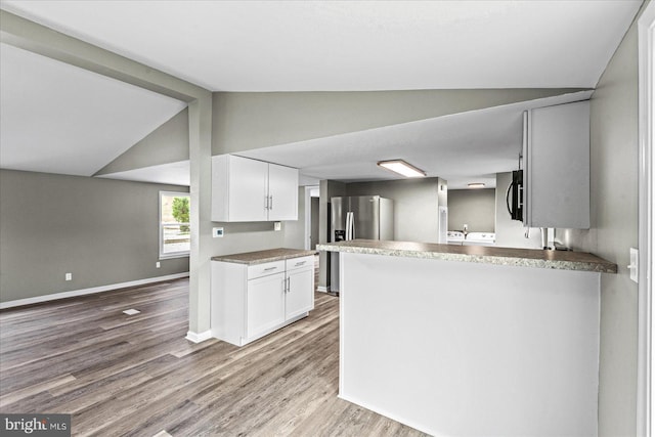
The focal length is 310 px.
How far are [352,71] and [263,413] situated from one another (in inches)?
94.8

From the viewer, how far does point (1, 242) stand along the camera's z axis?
4.68 metres

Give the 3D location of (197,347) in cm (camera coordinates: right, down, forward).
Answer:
(-138, 136, 330)

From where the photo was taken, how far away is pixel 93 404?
2.29m

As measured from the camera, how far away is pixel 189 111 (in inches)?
136

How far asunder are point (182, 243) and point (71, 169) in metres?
2.54

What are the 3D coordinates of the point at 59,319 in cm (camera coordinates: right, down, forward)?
(-358, 136, 418)

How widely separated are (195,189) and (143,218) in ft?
12.1

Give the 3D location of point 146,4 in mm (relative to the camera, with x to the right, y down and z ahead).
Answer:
(-935, -1107, 1616)

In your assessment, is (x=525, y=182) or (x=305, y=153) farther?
(x=305, y=153)

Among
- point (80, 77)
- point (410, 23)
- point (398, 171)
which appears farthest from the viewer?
point (398, 171)

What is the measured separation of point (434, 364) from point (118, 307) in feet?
15.6

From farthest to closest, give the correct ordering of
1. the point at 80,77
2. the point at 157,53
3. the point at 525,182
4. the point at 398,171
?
the point at 398,171
the point at 80,77
the point at 157,53
the point at 525,182

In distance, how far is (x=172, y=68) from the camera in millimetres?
2600

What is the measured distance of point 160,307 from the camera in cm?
473

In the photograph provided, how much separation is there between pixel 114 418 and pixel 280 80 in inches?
107

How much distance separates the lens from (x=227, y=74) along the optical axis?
8.62 ft

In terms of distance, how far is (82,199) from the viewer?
5.51 m

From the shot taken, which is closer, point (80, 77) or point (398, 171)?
point (80, 77)

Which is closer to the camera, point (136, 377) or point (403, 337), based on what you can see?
point (403, 337)

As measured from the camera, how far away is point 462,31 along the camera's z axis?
132cm

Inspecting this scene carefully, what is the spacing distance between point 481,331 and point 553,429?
59cm

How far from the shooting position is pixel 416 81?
2021mm
